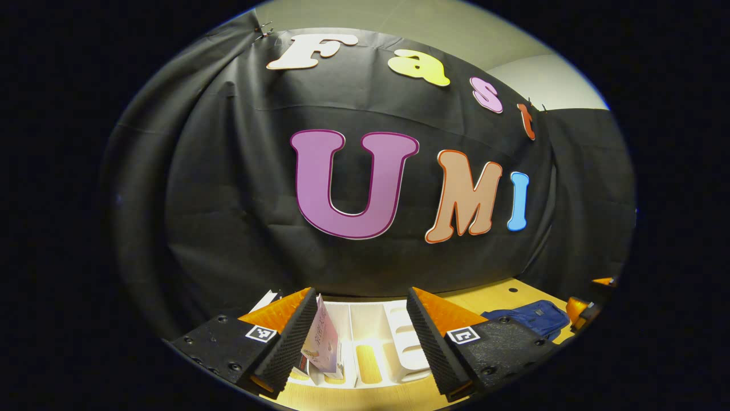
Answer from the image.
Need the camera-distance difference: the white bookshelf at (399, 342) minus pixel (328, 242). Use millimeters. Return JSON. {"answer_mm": -245}
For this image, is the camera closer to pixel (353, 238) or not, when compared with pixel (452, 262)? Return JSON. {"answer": true}
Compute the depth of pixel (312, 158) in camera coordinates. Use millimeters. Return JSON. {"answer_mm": 442}
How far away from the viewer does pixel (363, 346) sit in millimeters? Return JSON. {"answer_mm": 363}
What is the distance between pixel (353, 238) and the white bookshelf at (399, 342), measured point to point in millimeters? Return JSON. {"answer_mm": 323}
